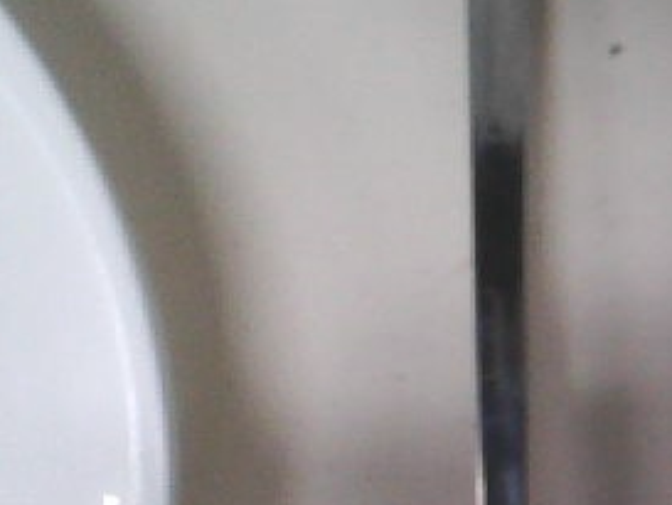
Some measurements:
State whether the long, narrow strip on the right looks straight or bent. The long, narrow strip looks straight.
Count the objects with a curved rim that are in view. There is one object with a curved rim in view.
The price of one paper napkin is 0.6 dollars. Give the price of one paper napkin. 0.6 dollars
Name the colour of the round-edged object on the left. The round-edged object on the left is white.
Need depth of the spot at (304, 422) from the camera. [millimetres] around 162 mm
